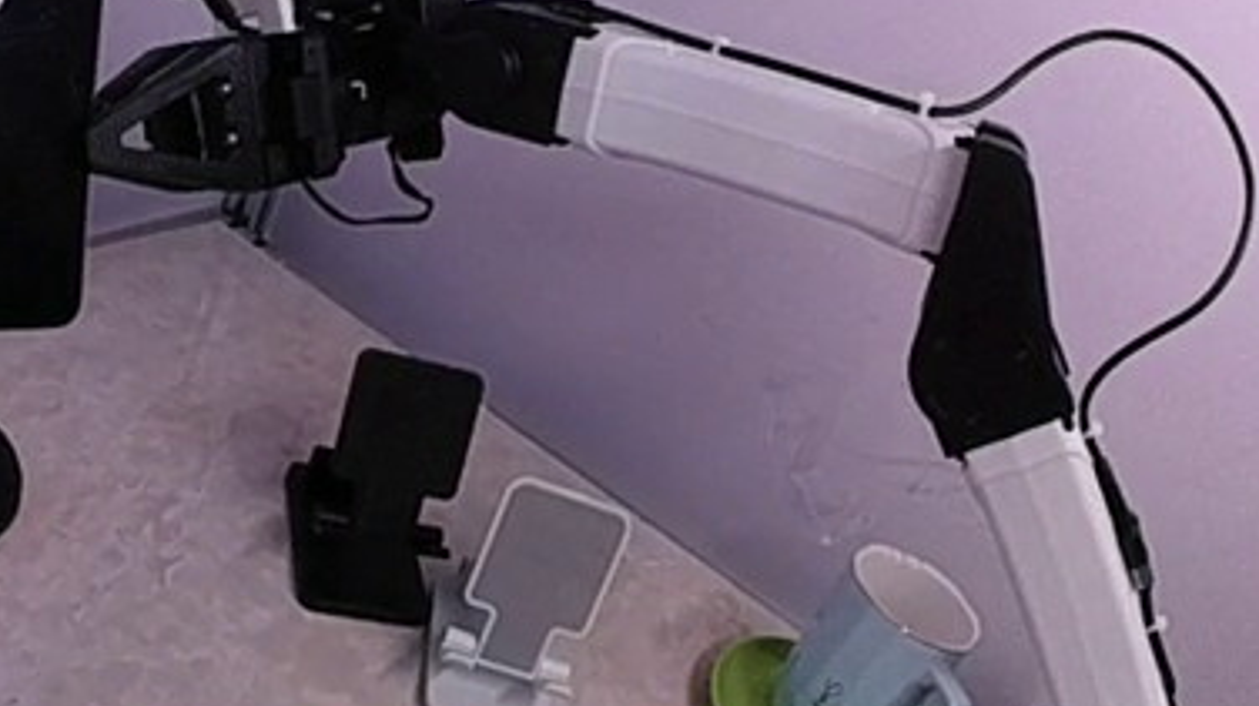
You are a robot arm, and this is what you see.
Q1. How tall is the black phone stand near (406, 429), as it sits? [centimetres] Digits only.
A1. 11.2

